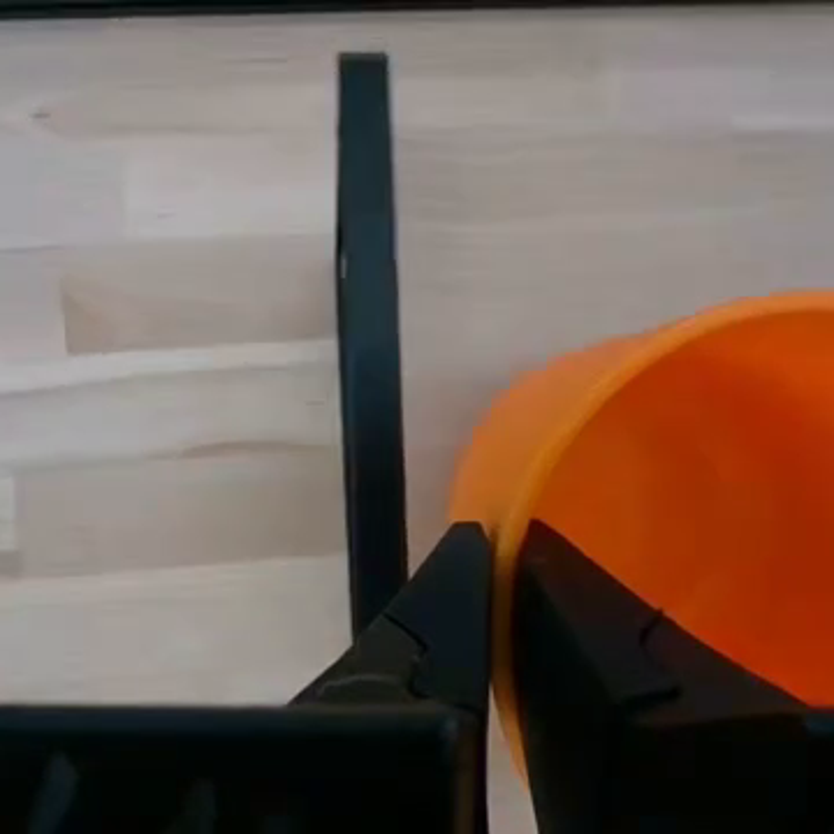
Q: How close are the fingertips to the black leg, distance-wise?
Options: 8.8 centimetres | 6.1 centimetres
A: 6.1 centimetres
